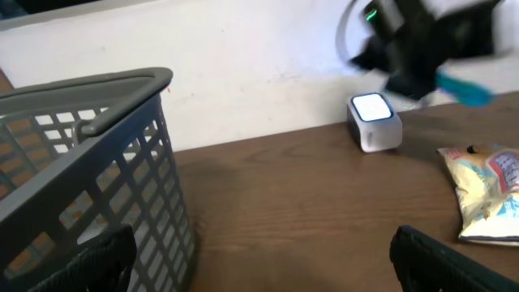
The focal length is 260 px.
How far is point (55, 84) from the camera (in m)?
0.34
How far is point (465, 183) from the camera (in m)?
0.39
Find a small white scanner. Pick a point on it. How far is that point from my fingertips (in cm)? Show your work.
Where the fingertips would meet: pixel (259, 239), depth: about 9.5 cm
Small white scanner: pixel (375, 122), depth: about 53.1 cm
Ahead = object depth - fingertip depth = 53.1 - 9.5 = 43.6 cm
Right of the fingertips: about 23.0 cm
Down from the fingertips: about -8.3 cm
Distance = sqrt(ahead^2 + right^2 + down^2) = sqrt(43.6^2 + 23.0^2 + (-8.3)^2) = 50.0 cm
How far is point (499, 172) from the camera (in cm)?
36.4
